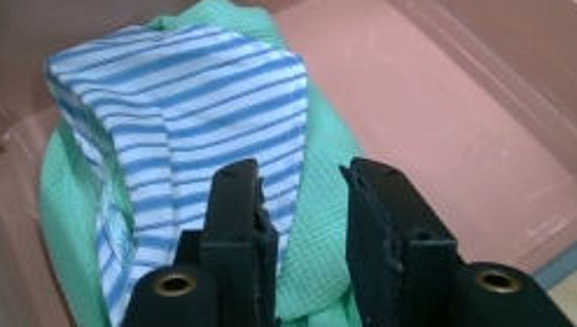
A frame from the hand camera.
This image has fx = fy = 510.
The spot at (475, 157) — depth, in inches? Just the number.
9.5
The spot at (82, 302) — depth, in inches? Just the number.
7.3
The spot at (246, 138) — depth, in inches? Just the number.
8.2
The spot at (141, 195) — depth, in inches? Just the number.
7.1
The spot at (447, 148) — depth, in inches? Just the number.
9.5
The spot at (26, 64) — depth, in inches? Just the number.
8.5
